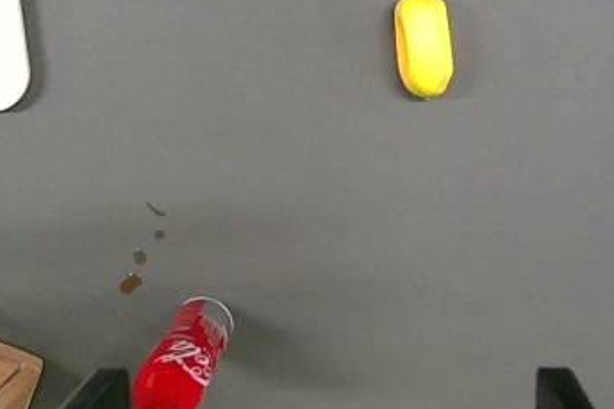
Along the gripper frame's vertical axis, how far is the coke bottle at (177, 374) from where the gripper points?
down 15.7 cm
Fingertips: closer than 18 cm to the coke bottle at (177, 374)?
no
